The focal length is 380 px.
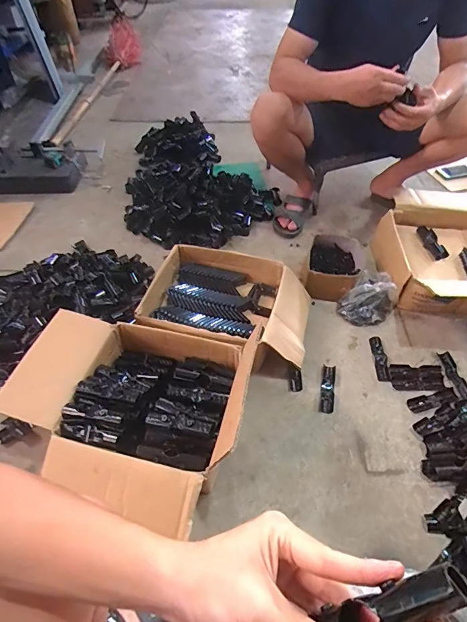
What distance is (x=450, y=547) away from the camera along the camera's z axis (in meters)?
0.70

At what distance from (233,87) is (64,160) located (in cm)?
119.1

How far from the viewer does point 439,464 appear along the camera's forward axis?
0.78 m

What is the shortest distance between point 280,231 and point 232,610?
1216 mm

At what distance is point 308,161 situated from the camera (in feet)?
4.11

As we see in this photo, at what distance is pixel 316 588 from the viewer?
0.27 metres

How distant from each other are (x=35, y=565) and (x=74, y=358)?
568 mm

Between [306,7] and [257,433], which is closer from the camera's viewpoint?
[257,433]

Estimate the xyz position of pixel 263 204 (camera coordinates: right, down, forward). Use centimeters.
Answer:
(11.3, -39.5, 140.9)

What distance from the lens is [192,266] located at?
1110mm

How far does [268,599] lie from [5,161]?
175.8cm

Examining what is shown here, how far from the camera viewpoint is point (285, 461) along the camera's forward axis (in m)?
0.82

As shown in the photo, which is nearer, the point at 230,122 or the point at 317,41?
the point at 317,41

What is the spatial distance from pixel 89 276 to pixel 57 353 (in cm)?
35.5

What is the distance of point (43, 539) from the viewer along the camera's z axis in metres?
0.29

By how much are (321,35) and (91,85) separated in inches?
61.31

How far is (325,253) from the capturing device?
1196 millimetres

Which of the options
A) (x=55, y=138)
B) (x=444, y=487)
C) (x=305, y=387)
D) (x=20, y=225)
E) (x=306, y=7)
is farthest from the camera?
(x=55, y=138)

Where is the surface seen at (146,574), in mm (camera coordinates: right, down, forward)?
(-61, 185, 266)

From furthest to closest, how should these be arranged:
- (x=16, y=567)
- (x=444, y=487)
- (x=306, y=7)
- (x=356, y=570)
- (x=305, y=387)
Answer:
(x=306, y=7), (x=305, y=387), (x=444, y=487), (x=16, y=567), (x=356, y=570)

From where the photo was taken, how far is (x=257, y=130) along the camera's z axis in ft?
3.65

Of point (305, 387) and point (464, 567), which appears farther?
point (305, 387)

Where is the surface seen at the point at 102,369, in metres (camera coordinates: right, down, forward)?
(-0.287, 0.128, 0.831)
